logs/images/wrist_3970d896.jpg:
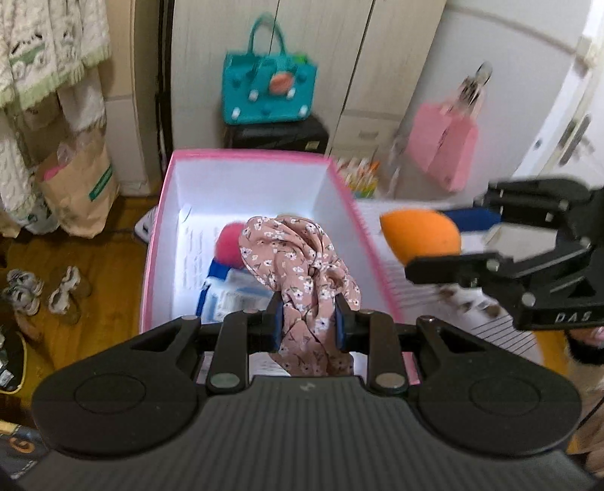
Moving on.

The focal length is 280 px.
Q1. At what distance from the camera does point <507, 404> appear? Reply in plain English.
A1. 4.2cm.

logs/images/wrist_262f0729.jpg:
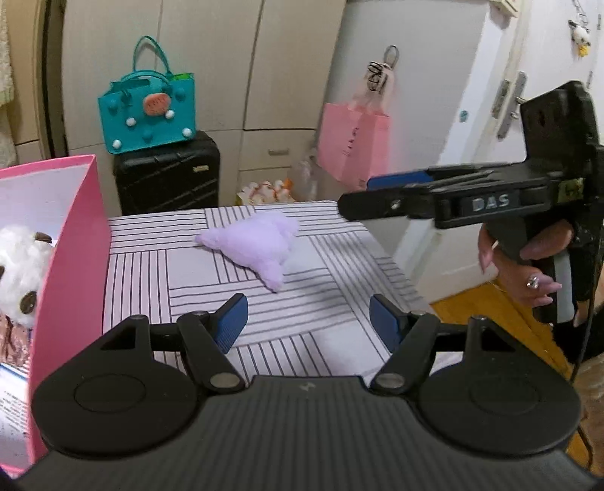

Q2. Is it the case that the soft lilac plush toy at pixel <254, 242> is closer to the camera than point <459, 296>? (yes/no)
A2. Yes

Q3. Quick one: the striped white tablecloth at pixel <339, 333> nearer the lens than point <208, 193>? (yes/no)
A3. Yes

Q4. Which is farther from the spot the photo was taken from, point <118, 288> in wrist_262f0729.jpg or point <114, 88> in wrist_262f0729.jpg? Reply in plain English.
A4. Point <114, 88> in wrist_262f0729.jpg sits farther back.

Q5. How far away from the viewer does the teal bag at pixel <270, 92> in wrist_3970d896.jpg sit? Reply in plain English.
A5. 80.8cm.

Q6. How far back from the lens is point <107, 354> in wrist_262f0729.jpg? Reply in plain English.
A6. It's about 6.0cm away.

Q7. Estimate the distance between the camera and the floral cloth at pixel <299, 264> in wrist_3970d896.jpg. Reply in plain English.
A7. Close to 15.7cm.

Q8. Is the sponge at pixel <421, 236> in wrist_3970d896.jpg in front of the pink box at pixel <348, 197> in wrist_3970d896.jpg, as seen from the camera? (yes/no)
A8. Yes

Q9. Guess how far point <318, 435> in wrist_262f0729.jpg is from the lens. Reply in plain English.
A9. Its depth is about 4.2cm.

